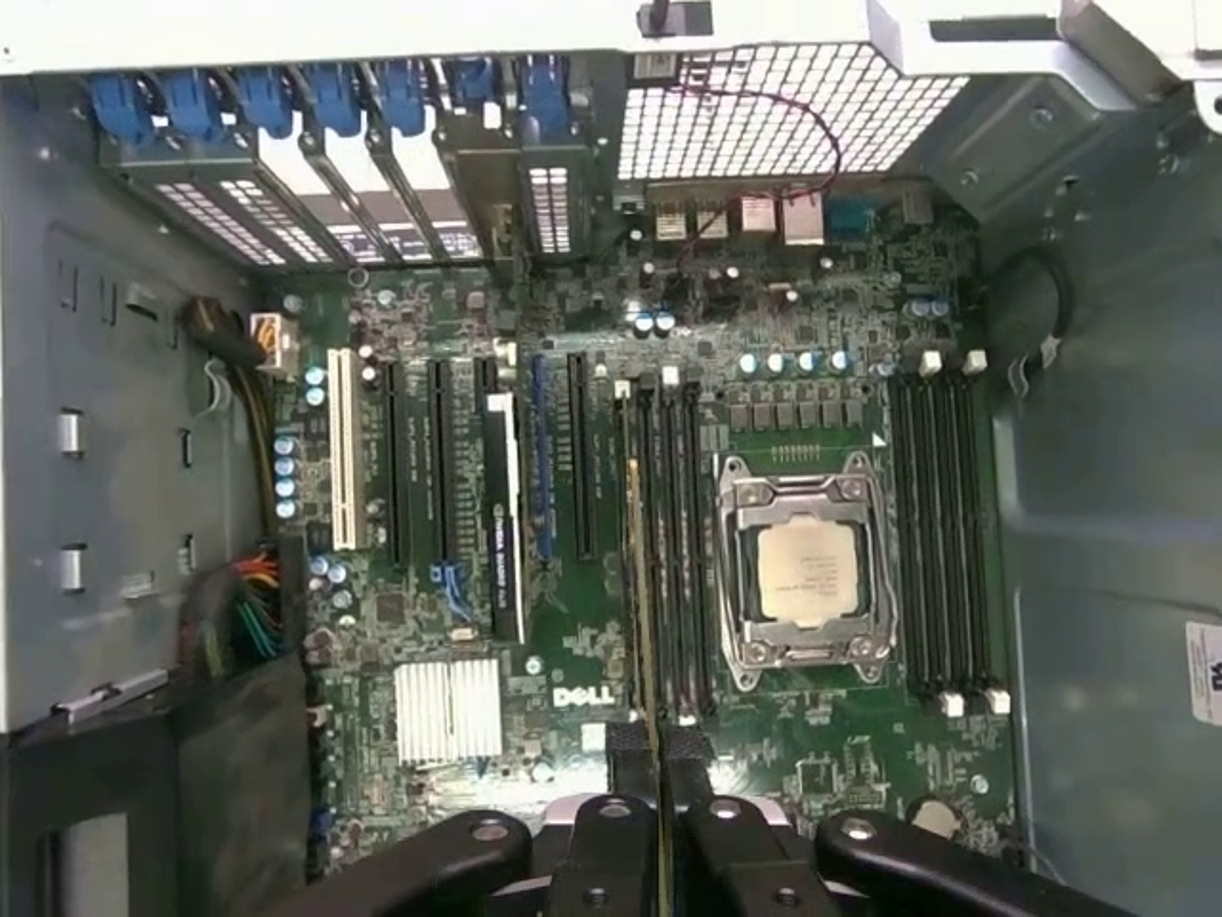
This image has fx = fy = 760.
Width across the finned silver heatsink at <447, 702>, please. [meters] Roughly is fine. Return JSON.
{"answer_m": 0.04}
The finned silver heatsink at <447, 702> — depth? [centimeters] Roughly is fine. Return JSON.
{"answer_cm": 32}
